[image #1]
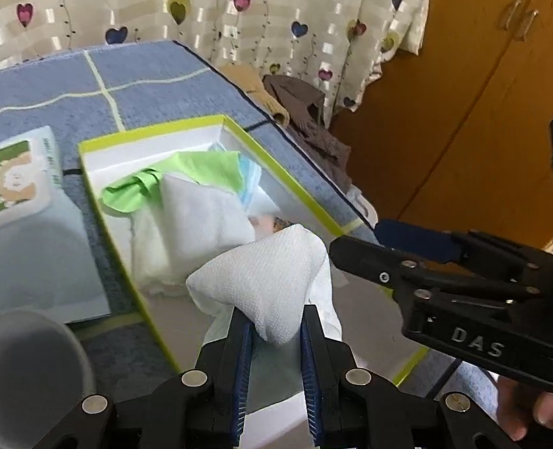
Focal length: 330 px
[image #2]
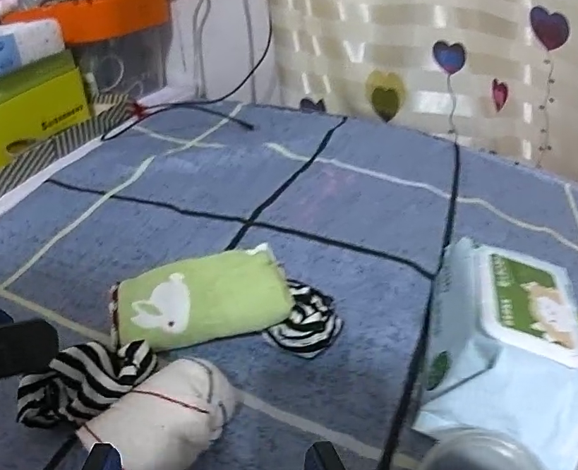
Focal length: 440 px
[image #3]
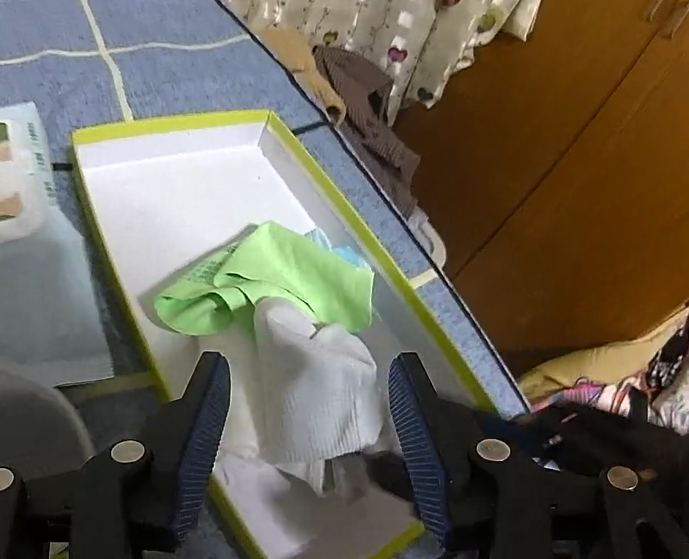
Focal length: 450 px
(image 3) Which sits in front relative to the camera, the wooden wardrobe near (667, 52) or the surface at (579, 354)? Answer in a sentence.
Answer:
The wooden wardrobe near (667, 52) is closest.
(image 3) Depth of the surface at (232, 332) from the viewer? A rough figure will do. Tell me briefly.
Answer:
About 0.21 metres from the camera.
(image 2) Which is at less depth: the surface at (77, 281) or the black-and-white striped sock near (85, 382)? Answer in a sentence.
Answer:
The black-and-white striped sock near (85, 382) is the nearer one.
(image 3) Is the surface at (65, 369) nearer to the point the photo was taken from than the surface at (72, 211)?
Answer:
yes
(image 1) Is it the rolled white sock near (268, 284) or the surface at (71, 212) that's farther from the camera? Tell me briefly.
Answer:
Looks like the surface at (71, 212).
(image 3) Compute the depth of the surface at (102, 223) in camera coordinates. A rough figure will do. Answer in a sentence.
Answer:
I'd say 0.24 metres.
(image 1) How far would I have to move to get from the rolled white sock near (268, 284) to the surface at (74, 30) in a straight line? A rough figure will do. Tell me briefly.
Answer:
roughly 0.64 metres
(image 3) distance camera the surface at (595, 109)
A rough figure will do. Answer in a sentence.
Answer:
That's 0.76 metres.
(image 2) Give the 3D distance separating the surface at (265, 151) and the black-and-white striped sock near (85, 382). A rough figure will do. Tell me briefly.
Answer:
Best guess: 0.37 metres.
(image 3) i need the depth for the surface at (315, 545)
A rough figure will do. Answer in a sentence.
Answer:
The surface at (315, 545) sits about 0.19 metres away.
